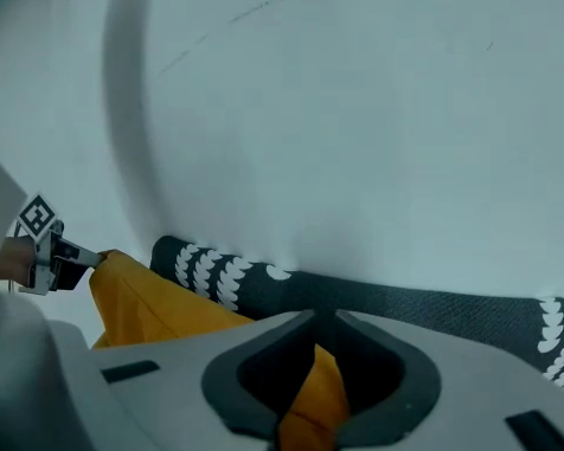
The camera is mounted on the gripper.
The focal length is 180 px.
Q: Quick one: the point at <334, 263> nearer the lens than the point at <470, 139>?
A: No
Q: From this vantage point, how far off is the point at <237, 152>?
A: 7.3 in
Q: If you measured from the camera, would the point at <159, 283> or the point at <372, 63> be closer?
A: The point at <372, 63>
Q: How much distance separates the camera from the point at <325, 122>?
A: 5.0 in
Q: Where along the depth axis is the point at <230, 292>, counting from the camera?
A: 10.8 in
